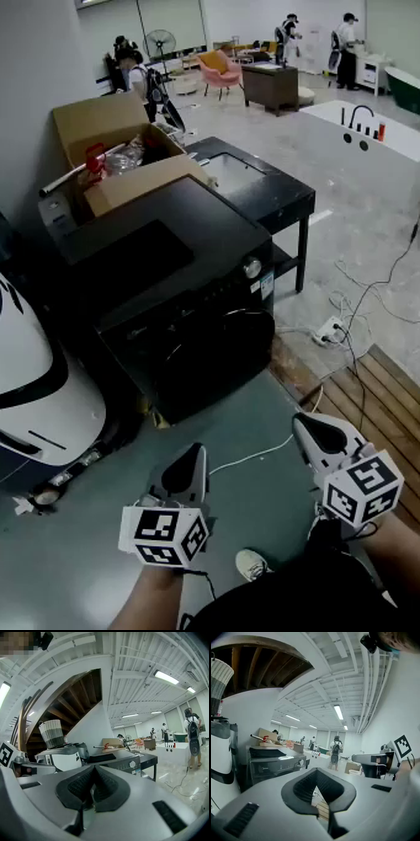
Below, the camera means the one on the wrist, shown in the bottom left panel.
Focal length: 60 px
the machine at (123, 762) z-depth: 2.0 feet
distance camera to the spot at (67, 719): 5.0 feet
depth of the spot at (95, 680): 4.1 feet
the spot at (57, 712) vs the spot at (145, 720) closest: the spot at (57, 712)
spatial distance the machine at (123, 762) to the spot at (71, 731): 6.5 feet
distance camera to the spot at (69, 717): 5.4 feet
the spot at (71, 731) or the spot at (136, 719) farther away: the spot at (136, 719)
